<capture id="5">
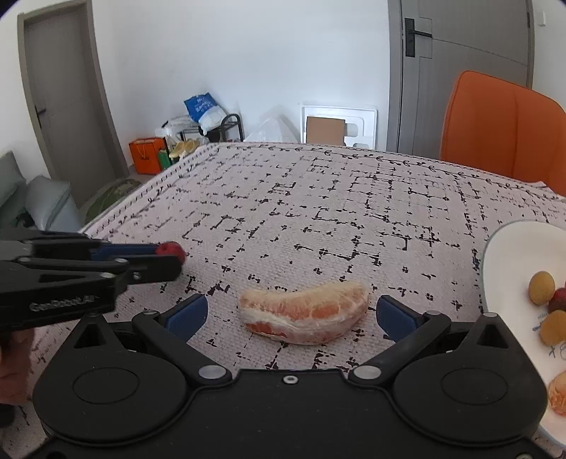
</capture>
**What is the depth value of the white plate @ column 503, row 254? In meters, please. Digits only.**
0.151

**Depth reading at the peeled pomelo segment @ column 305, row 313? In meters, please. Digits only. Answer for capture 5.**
0.151

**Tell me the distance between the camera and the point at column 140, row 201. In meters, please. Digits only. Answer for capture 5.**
0.317

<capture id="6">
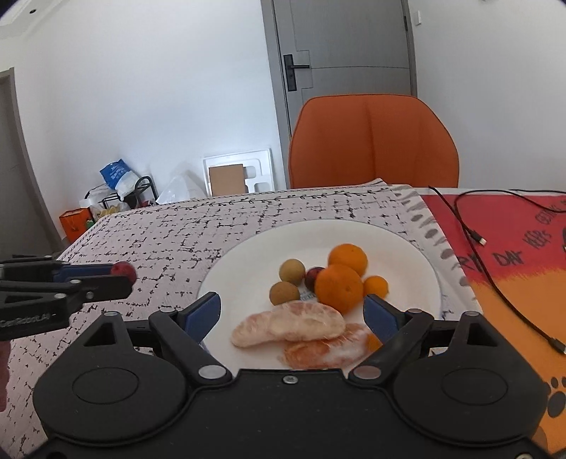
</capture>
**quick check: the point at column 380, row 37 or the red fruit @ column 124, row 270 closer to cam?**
red fruit @ column 124, row 270

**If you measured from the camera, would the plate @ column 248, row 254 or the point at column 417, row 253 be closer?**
point at column 417, row 253

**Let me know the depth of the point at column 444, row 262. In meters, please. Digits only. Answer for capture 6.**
0.246

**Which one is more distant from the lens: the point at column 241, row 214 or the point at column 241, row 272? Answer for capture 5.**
point at column 241, row 214

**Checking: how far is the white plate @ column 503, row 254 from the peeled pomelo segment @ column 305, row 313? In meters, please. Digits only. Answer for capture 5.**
0.155

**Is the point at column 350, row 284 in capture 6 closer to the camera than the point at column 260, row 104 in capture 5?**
yes

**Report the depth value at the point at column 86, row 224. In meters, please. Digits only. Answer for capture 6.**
1.828

